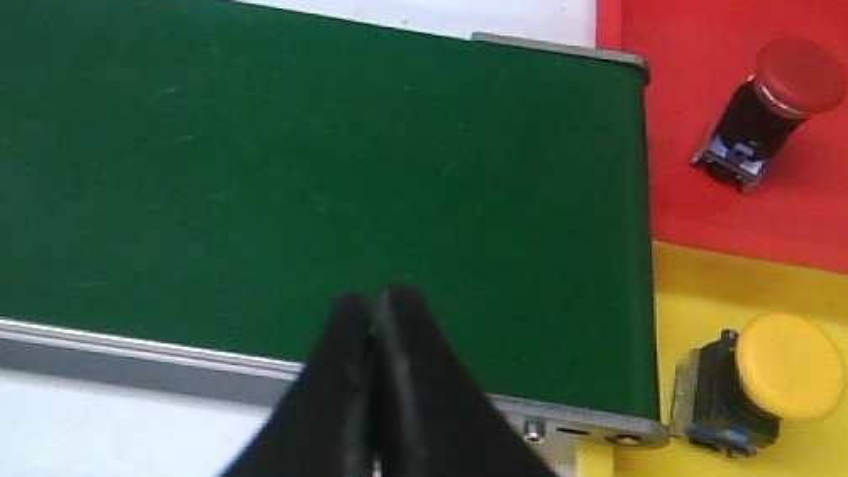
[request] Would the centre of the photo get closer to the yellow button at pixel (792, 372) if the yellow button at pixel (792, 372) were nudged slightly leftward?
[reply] Yes
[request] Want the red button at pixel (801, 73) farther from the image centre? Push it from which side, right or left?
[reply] Left
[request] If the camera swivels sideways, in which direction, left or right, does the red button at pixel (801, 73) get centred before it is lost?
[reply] Right
